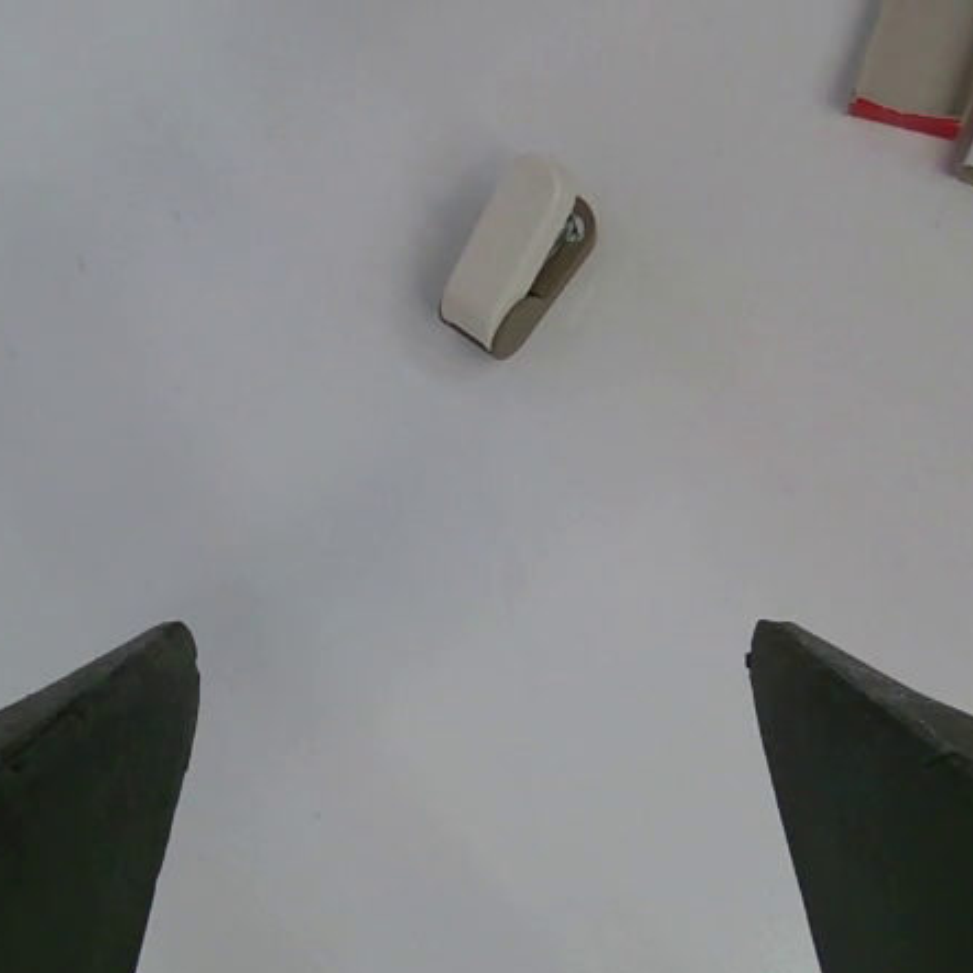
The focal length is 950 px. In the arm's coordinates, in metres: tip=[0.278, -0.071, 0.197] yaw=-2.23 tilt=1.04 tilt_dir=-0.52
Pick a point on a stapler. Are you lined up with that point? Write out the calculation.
Stapler: at (534, 236)
Spot straight below the gripper: (609, 658)
Gap right in the image ~ -0.016 m
Gap up in the image ~ 0.138 m
Image right, in the arm's axes = (cos(yaw), sin(yaw)) = (cos(-2.23), sin(-2.23)) = (-0.612, -0.790)
Image up, in the arm's axes = (-sin(yaw), cos(yaw)) = (0.790, -0.612)
Move = gap right * image right + gap up * image up = -0.016 * (-0.612, -0.790) + 0.138 * (0.790, -0.612) = (0.119, -0.072) m
Target = tip + move = (0.278, -0.071) + (0.119, -0.072) = (0.397, -0.143) m
Length of the move = sqrt(0.119**2 + (-0.072)**2) = 0.139 m
Lined up (within 0.02 m)? 0.139 >= 0.02, so no
